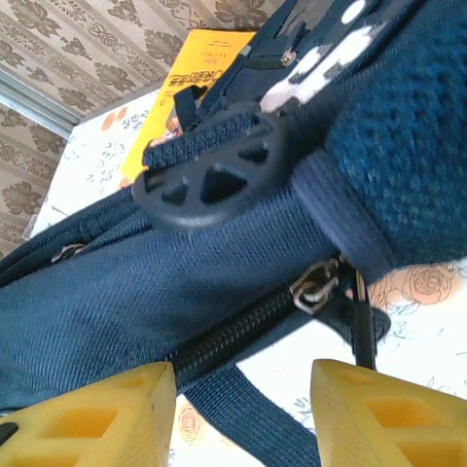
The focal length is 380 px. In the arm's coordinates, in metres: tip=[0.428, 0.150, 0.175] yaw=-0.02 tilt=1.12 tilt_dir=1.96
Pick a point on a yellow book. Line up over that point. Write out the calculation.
Yellow book: pixel (208, 53)
Going straight down, the gripper lands at: (429, 416)
Offset right in the picture ≈ -0.140 m
Offset up in the picture ≈ 0.398 m
Picture right, in the arm's axes = (cos(yaw), sin(yaw)) = (cos(-0.02), sin(-0.02)) = (1.000, -0.020)
Picture up, in the arm's axes = (-sin(yaw), cos(yaw)) = (0.020, 1.000)
Move = offset right × picture right + offset up × picture up = -0.140 × (1.000, -0.020) + 0.398 × (0.020, 1.000) = (-0.132, 0.401) m
New position = tip + move = (0.428, 0.150) + (-0.132, 0.401) = (0.296, 0.551) m
Length of the move = √((-0.132)² + 0.401²) = 0.422 m
Lined up already (within 0.02 m)? 0.422 ≥ 0.02, so no
